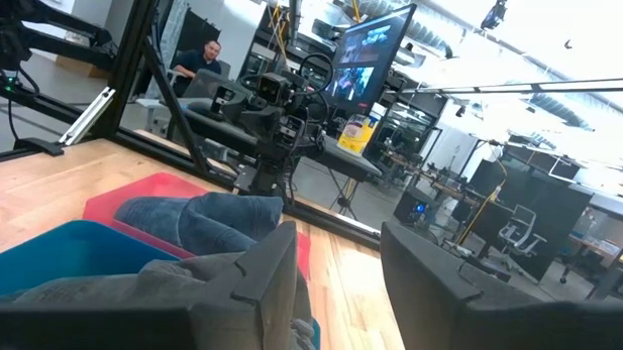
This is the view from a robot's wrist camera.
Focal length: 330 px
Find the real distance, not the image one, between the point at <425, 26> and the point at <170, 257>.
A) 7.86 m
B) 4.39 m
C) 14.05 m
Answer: B)
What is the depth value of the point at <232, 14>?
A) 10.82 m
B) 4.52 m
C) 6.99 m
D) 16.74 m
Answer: B)
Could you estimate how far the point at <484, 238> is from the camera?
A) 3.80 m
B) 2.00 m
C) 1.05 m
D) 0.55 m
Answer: A)
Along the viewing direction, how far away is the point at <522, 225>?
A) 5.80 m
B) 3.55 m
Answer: B)
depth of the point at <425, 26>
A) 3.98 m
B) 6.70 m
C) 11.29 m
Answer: A)
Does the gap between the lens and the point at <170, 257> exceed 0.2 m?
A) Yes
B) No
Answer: A)
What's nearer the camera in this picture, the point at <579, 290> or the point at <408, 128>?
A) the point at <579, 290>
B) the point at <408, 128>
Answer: A)
